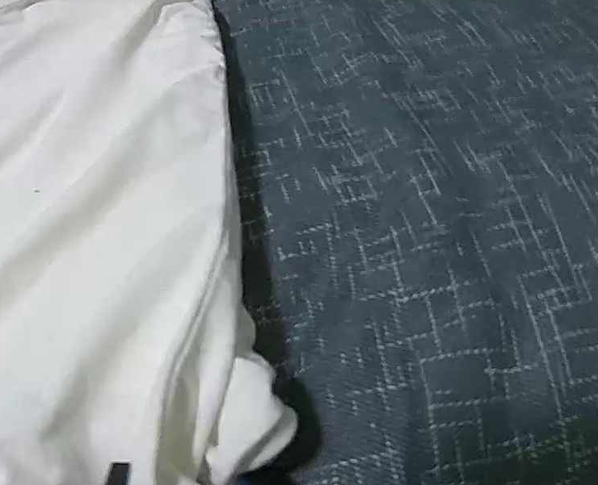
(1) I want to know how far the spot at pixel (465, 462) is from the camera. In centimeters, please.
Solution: 10.0 centimeters
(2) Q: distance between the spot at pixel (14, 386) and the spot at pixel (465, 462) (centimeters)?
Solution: 11.5 centimeters
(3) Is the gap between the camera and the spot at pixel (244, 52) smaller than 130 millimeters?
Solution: no
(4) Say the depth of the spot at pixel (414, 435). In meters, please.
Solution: 0.107 meters
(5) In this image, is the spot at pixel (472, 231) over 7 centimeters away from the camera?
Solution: yes
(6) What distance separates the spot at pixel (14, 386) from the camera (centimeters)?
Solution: 11.2 centimeters
